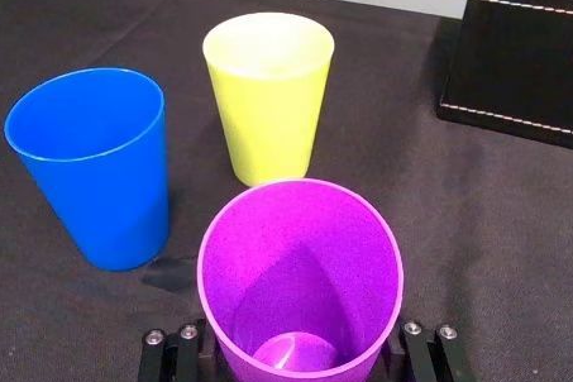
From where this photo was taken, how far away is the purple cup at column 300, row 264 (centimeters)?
That's 18.1 cm.
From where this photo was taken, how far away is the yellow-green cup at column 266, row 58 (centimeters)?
That's 27.8 cm.
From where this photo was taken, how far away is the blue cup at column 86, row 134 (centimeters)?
That's 24.3 cm.
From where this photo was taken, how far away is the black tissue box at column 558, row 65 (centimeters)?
That's 27.3 cm.
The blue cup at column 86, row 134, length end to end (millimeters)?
About 92 mm.
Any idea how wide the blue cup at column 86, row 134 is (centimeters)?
I'd estimate 5.6 cm.
